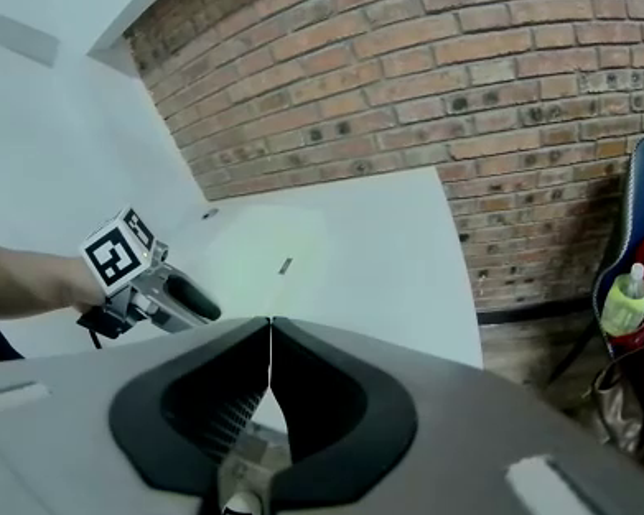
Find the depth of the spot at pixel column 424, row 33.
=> 39 cm
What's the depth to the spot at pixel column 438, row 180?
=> 56 cm
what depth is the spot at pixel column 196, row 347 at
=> 8 cm
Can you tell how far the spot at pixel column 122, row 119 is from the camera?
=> 53 cm
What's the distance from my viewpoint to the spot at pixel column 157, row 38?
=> 44 cm
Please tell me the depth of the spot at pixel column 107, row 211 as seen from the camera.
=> 60 cm
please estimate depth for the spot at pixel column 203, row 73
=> 51 cm
